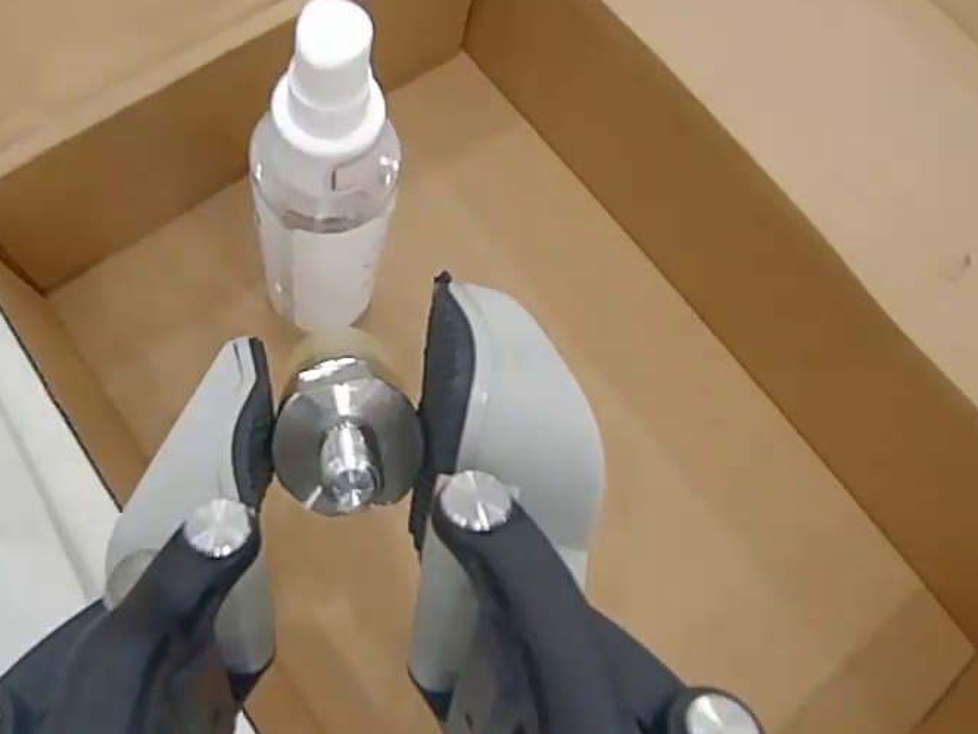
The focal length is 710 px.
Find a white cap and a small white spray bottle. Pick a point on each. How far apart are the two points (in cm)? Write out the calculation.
White cap: pixel (327, 93), depth ≈ 14.4 cm
Small white spray bottle: pixel (327, 152), depth ≈ 15.6 cm
Gap across the image ≈ 0.9 cm
Depth gap = 15.6 - 14.4 = 1.2 cm
Straight-line distance = √(gap across the image² + depth gap²) = √(0.9² + 1.2²) = 1.5 cm
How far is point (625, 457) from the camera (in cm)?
25.5
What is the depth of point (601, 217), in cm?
28.4
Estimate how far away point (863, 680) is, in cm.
23.6
